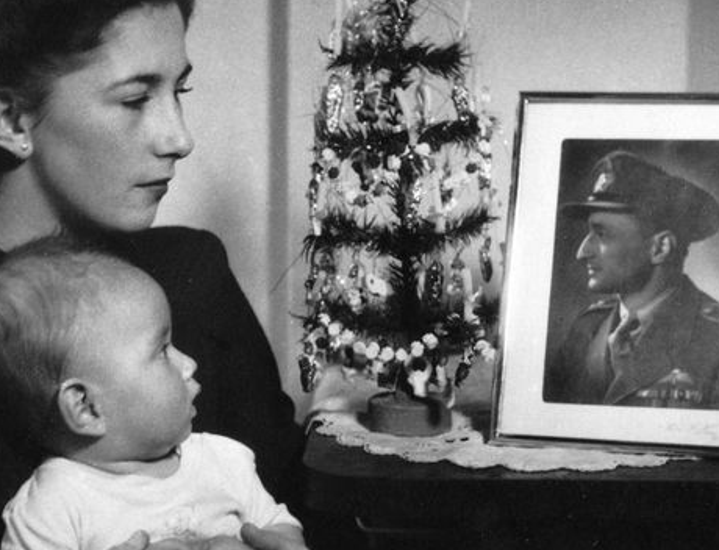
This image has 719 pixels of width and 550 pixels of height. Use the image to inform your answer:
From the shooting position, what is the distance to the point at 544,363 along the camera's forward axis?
3.76 ft

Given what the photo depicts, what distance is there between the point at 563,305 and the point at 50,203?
55 cm

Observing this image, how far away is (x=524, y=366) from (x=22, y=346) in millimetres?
536

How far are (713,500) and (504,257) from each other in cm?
33

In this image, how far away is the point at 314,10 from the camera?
3.74 feet

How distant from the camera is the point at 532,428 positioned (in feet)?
3.75

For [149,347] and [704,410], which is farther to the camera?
[704,410]

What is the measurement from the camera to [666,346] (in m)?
1.12

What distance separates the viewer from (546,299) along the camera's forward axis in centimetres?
115

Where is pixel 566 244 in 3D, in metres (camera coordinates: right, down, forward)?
(0.23, -0.03, 1.15)

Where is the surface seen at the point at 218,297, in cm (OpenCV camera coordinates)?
(-15, 2, 114)

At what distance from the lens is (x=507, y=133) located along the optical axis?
48.3 inches

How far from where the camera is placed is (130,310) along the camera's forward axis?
0.90 meters

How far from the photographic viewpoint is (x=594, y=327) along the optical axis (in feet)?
3.73

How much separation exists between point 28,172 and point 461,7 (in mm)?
497

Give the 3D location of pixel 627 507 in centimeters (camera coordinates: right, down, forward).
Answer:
(27, 24, 106)

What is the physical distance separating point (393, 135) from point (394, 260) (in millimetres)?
145

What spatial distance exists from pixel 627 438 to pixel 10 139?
0.70 m

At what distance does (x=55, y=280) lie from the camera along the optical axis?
0.89 metres

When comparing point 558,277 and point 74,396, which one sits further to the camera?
point 558,277

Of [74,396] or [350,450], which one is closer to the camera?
[74,396]
